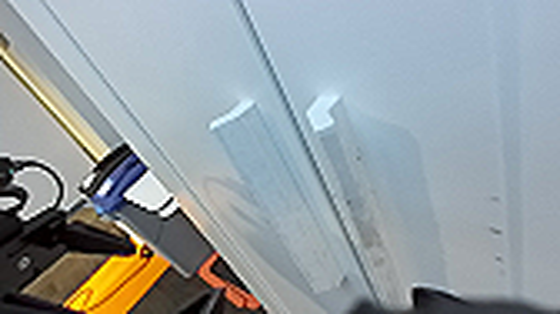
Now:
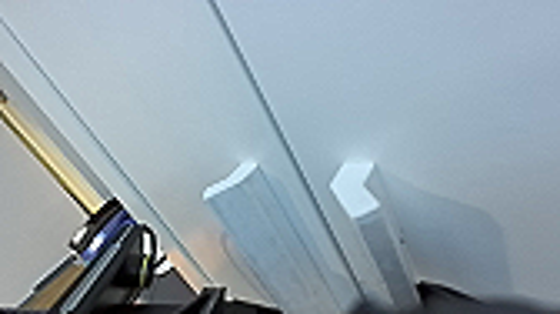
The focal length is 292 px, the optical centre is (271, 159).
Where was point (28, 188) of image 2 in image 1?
[32, 135]
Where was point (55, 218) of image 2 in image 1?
[60, 165]
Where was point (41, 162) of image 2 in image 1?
[43, 109]
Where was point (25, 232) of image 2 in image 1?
[32, 176]
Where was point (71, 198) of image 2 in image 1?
[75, 146]
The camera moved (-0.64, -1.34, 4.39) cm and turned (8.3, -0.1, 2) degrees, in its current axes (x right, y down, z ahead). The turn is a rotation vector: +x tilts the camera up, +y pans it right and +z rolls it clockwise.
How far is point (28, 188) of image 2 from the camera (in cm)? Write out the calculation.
Same point in image 1: (32, 135)
Lens distortion: small
Corrected for the turn = (32, 135) rotated by (-8.3, 0.1, -2) degrees = (33, 186)
Disparity in x = 33 - 28 = 5 px, too small to triangulate
Depth by eye ~ 165.0 cm
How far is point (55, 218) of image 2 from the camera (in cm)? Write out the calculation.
Same point in image 1: (60, 165)
Lens distortion: small
Corrected for the turn = (60, 165) rotated by (-8.3, 0.1, -2) degrees = (59, 215)
Disparity in x = 59 - 55 = 4 px, too small to triangulate
Depth by eye ~ 171.6 cm
